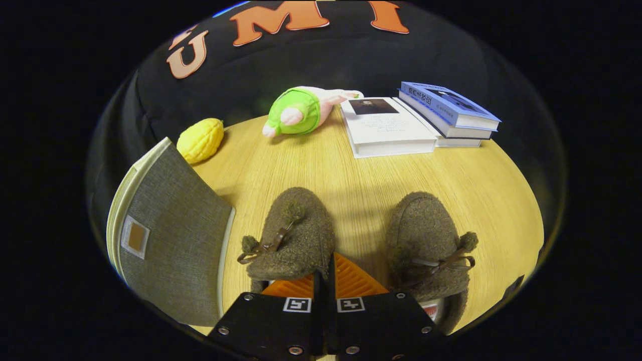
pixel column 241, row 88 distance from pixel column 344, row 292 (meters) ... 0.73
distance between pixel column 356, row 80 and pixel column 238, row 131 (meters) ... 0.47
distance from camera to pixel column 238, row 131 (meters) ... 0.47
